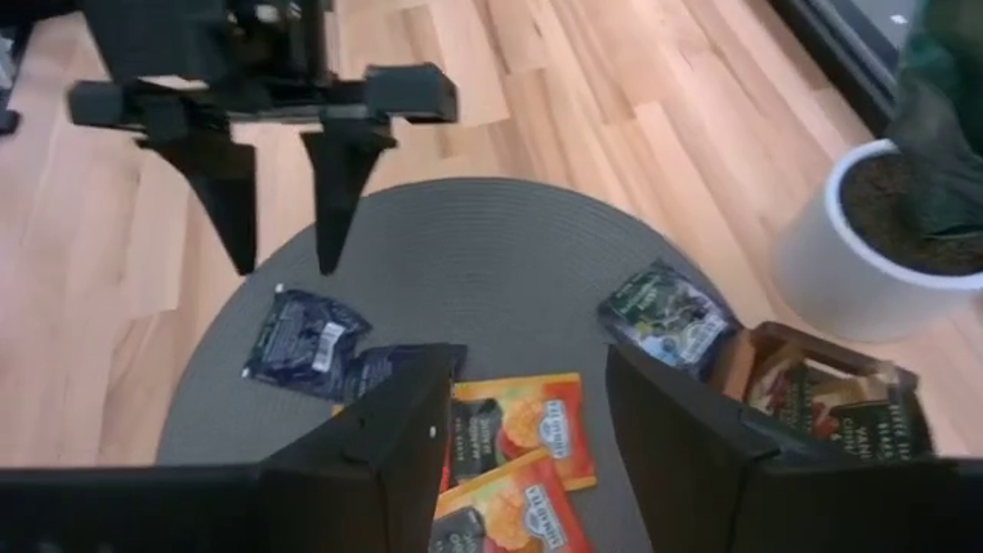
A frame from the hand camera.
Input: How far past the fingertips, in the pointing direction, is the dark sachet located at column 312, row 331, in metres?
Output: About 0.200 metres.
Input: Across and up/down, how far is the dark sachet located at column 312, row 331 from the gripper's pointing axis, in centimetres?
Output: The gripper should go 12.7 centimetres to the left and 9.2 centimetres down.
